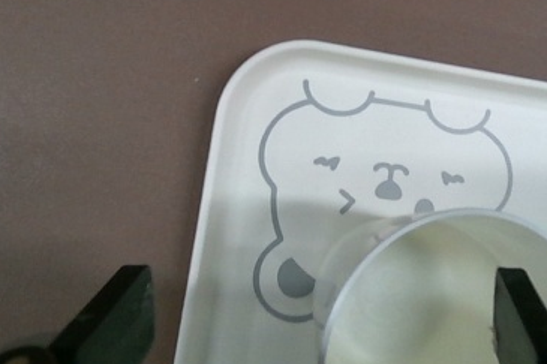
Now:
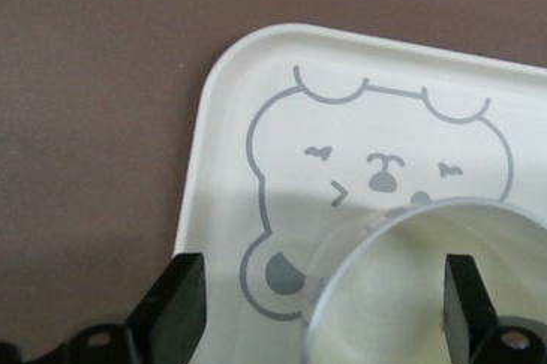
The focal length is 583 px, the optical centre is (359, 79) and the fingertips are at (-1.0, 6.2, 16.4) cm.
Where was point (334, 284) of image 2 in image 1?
[346, 290]
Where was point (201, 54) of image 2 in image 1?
[216, 69]
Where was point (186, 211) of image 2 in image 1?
[203, 219]
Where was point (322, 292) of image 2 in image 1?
[336, 298]
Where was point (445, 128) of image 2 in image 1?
[448, 138]
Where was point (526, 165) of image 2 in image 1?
[525, 173]
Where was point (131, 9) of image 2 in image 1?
[148, 26]
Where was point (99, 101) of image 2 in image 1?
[119, 114]
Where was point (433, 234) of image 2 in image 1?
[437, 240]
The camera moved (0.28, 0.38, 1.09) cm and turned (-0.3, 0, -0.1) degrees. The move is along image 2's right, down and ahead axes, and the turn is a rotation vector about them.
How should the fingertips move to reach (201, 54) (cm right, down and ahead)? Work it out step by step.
Same point in image 1: (216, 69)
Lens distortion: small
With the camera's turn undone = (216, 69) rotated by (0.3, 0, 0.1) degrees = (216, 66)
Shift in x = 216 - 201 = 15 px
Pixels from centre = 216 - 359 = -143 px
Depth = (focal length * move right - pixels from centre * move ahead) / shift = (583 * 0.28 - (-143) * 1.09) / 15 = (163.24 - (-155.87)) / 15 = 319.11 / 15 = 21.3 cm
Right of the camera = (x - centre x) * depth / focal length = (201 - 359) * 21.3 / 583 = -5.8 cm
Down from the camera = (y - centre y) * depth / focal length = (54 - 79) * 21.3 / 583 = -0.9 cm
From the fingertips = (right, down, depth) - fingertips = (-5.8, -0.9, 21.3) - (-1.0, 6.2, 16.4) = (-4.8, -7.1, 4.9) cm
If I closed now, would that point be between the fingertips? no
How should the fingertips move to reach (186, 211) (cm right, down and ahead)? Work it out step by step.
Same point in image 1: (203, 219)
Lens distortion: small
With the camera's turn undone = (203, 219) rotated by (0.3, 0, 0.1) degrees = (203, 216)
Shift in x = 203 - 186 = 17 px
Pixels from centre = 203 - 359 = -156 px
Depth = (focal length * move right - pixels from centre * move ahead) / shift = (583 * 0.28 - (-156) * 1.09) / 17 = (163.24 - (-170.04)) / 17 = 333.28 / 17 = 19.6 cm
Right of the camera = (x - centre x) * depth / focal length = (186 - 359) * 19.6 / 583 = -5.8 cm
Down from the camera = (y - centre y) * depth / focal length = (211 - 79) * 19.6 / 583 = 4.4 cm
From the fingertips = (right, down, depth) - fingertips = (-5.8, 4.4, 19.6) - (-1.0, 6.2, 16.4) = (-4.8, -1.8, 3.2) cm
If I closed now, would that point be between the fingertips? no
